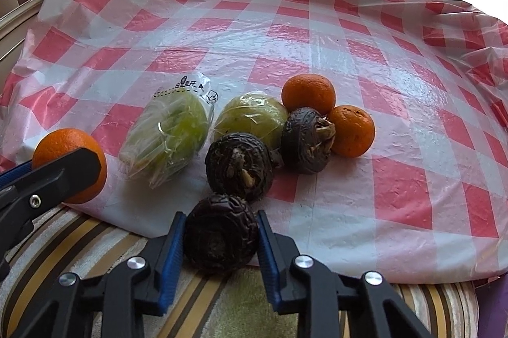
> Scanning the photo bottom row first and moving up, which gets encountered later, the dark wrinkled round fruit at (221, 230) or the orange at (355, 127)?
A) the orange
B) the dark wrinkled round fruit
A
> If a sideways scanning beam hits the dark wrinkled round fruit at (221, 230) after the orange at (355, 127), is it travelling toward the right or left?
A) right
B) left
B
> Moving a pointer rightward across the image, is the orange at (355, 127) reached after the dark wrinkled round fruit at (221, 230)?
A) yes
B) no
A
